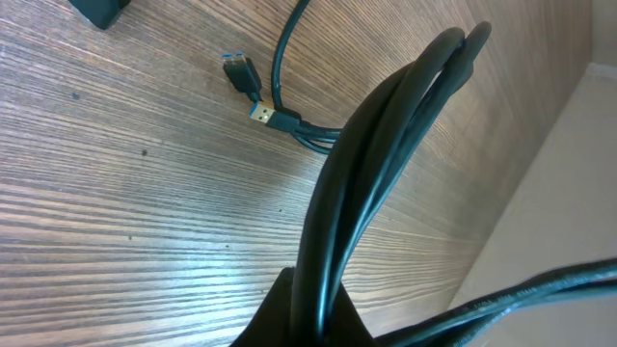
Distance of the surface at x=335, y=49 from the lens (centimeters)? About 24.4 cm from the camera.
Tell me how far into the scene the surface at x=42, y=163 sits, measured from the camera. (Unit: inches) Estimated at 6.1 in.
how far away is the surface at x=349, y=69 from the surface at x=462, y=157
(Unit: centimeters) About 30.6 cm, straight-line.
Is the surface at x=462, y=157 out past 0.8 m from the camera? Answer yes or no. No
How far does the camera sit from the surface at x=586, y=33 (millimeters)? It's 617 mm away.
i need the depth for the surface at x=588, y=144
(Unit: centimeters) Around 71.3 cm.
